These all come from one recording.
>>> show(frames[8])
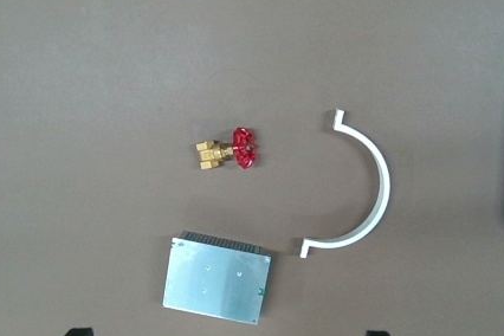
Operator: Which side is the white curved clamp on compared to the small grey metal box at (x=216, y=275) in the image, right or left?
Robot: Right
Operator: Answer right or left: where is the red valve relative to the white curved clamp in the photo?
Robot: Left
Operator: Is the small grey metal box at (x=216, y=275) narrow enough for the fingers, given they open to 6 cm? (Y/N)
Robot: N
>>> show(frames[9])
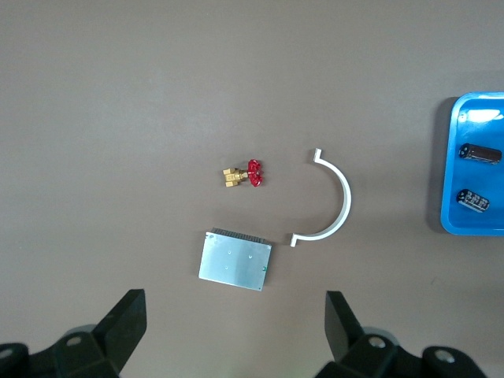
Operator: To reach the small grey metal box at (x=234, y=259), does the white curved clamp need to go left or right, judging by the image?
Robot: Left
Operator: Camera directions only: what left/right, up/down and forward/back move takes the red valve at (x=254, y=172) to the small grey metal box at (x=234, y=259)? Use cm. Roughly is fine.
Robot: 4 cm to the left, 17 cm down and 3 cm forward
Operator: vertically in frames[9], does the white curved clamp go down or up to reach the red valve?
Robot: Up
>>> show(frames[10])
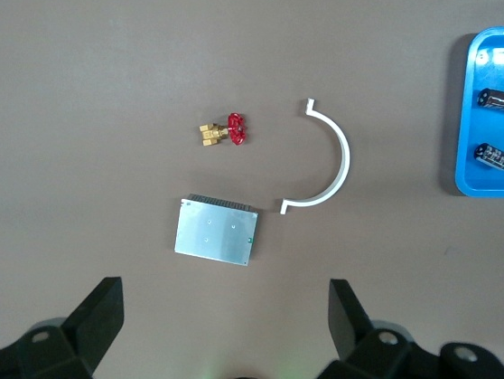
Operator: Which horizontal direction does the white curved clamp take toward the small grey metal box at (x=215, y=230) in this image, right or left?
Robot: Left
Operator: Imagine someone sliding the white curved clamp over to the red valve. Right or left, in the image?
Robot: Left
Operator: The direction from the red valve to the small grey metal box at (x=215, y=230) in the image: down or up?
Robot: Down
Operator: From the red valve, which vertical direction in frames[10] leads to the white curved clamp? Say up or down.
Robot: Down
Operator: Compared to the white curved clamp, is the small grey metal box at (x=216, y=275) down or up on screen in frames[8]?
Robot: Down
